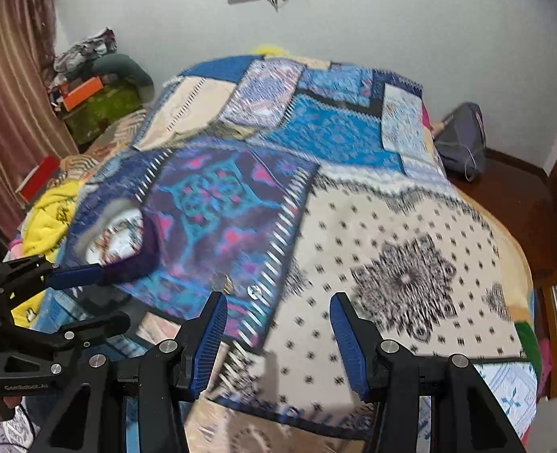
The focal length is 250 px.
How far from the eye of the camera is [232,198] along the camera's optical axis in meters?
0.266

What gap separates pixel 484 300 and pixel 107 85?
6.289ft

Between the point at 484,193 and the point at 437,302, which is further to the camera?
the point at 484,193

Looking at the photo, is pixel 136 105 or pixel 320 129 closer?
pixel 320 129

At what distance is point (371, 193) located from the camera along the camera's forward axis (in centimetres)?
26.5

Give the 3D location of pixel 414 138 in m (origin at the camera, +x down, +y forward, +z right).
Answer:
(-0.217, 0.510, 0.328)

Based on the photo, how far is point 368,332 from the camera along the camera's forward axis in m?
0.083

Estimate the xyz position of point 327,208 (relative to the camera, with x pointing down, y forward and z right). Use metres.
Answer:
(-0.018, 0.247, 0.049)

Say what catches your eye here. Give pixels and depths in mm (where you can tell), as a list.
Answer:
- grey bag (462, 141): 978 mm
- blurred ring (223, 281)
- tin (117, 239): 229 mm

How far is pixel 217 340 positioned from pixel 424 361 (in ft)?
0.272

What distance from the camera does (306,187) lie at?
0.265 m

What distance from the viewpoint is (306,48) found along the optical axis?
1.109 metres

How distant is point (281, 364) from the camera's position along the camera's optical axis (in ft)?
0.553

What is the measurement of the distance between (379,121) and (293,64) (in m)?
0.314

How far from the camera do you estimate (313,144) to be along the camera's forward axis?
1.501 feet

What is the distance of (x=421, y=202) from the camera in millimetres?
236

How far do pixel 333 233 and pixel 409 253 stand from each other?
2.96 inches
